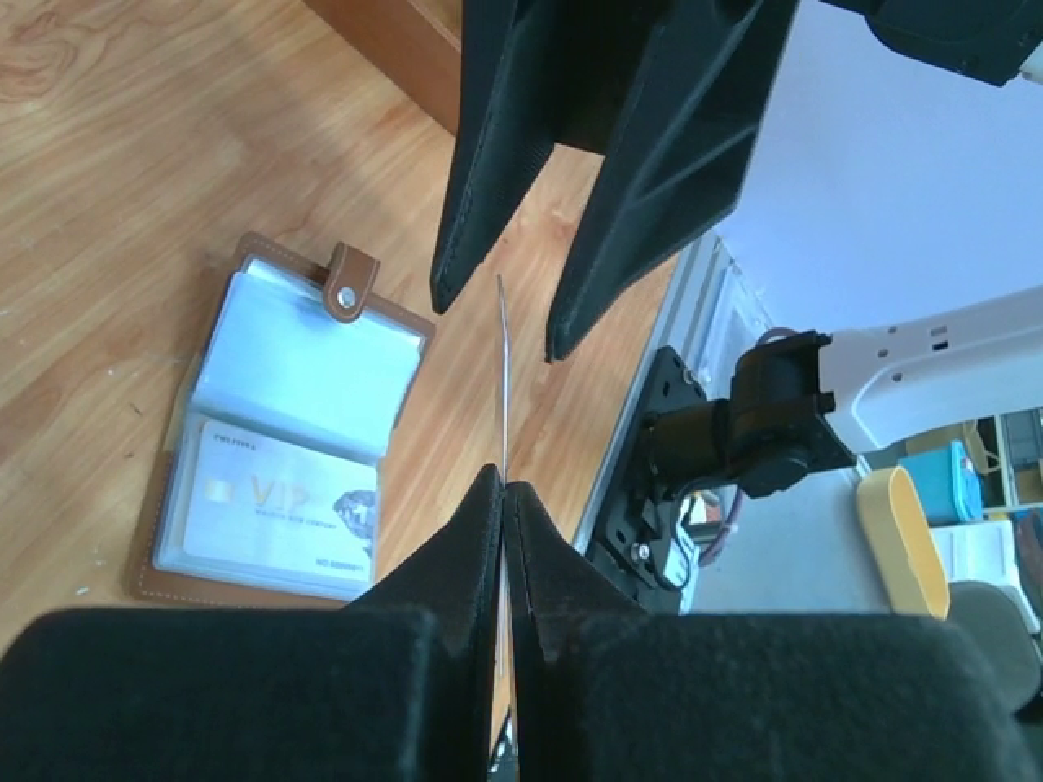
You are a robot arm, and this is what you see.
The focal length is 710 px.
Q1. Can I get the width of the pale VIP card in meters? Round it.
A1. 0.05 metres

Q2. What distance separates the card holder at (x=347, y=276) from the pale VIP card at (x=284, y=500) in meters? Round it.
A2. 0.10 metres

